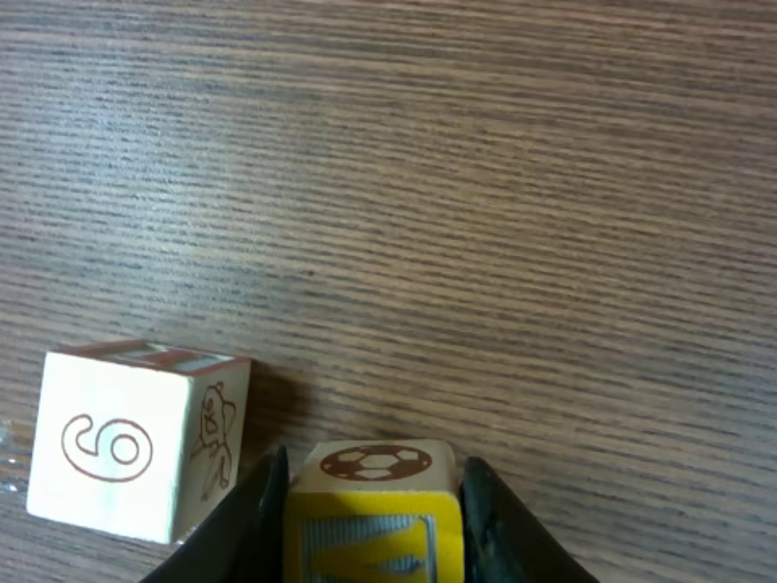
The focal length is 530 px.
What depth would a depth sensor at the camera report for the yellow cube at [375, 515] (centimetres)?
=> 7.8 centimetres.
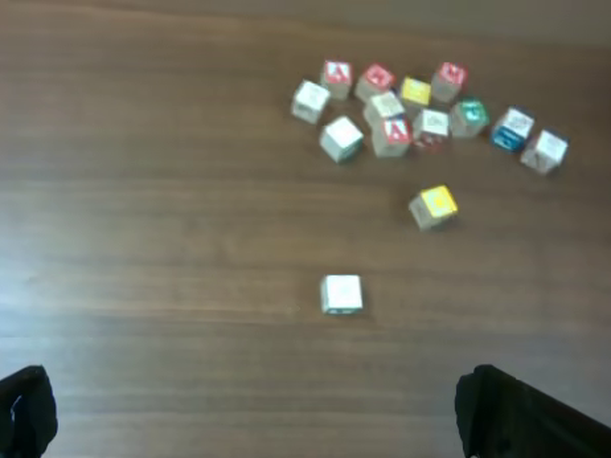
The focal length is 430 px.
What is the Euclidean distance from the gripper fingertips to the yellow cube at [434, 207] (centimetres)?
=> 39.2 centimetres.
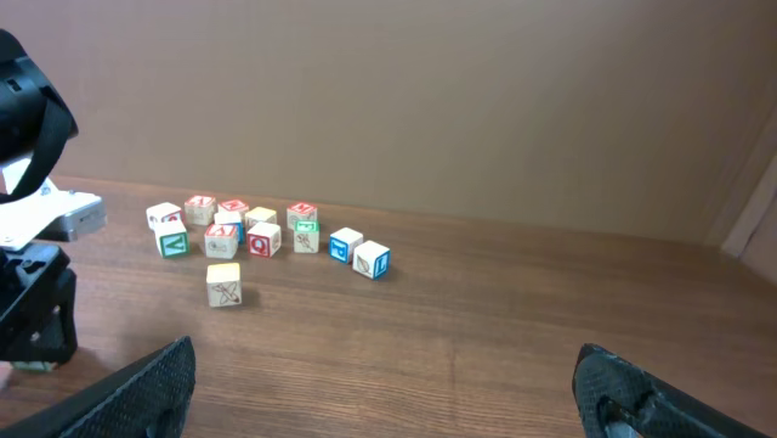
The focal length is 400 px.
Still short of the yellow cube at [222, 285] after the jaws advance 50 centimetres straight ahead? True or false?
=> False.
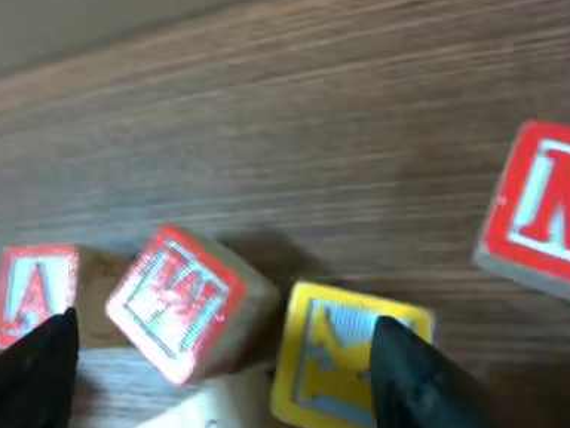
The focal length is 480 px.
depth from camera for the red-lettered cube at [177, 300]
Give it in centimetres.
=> 12.7 centimetres.
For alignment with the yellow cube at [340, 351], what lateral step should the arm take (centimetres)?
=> 2.6 centimetres to the right.
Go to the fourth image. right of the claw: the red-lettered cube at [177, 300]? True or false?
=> False.
